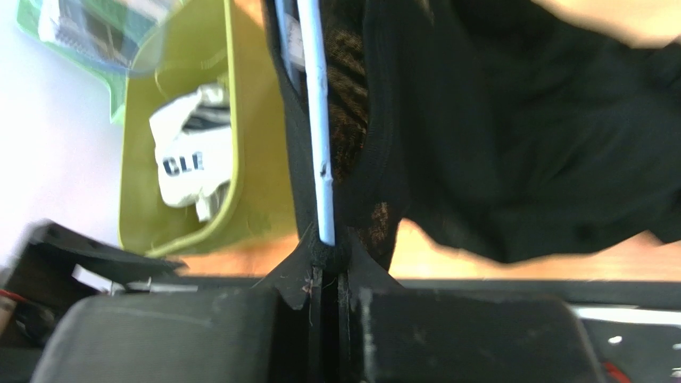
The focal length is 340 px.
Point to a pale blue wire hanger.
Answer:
[317,120]

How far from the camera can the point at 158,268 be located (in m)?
0.331

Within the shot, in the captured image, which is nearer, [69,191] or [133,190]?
[133,190]

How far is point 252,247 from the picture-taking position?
1.903ft

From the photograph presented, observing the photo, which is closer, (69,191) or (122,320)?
(122,320)

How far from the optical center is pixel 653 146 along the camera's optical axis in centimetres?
27.8

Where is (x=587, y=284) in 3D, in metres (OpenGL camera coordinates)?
(0.234, -0.088, -0.317)

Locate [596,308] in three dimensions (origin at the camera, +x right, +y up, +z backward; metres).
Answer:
(0.233, -0.106, -0.303)

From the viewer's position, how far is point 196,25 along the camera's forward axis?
0.565 meters

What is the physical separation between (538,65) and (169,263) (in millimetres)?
411

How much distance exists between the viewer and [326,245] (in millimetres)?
109

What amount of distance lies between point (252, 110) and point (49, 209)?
641mm

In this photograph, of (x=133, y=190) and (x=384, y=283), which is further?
(x=133, y=190)

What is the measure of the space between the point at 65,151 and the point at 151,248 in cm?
47.5

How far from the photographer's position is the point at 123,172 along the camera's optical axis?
1.771 ft

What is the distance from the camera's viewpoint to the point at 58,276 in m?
0.299

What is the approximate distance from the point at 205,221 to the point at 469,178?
472 millimetres

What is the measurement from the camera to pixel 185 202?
554 millimetres
